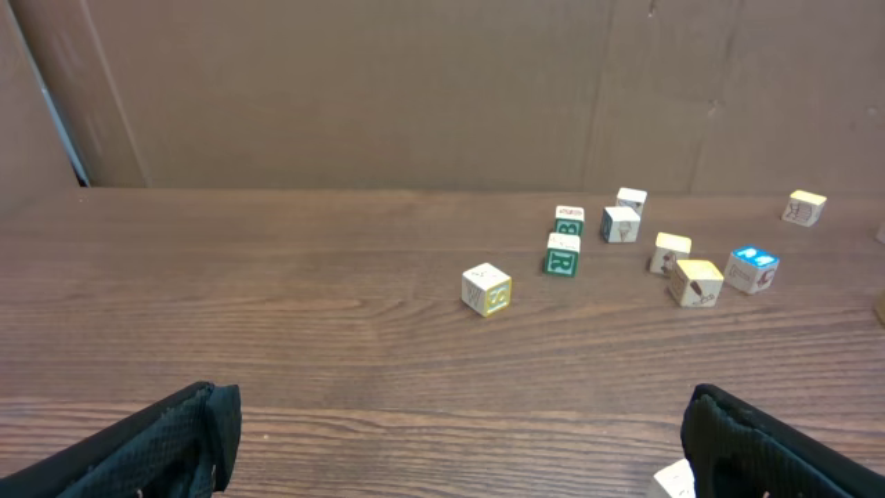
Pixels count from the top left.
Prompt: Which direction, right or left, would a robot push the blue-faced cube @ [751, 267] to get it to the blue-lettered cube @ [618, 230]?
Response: left

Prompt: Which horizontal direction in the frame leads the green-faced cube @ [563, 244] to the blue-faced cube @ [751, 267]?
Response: right

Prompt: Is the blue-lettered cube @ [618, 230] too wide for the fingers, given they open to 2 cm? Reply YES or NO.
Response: YES.

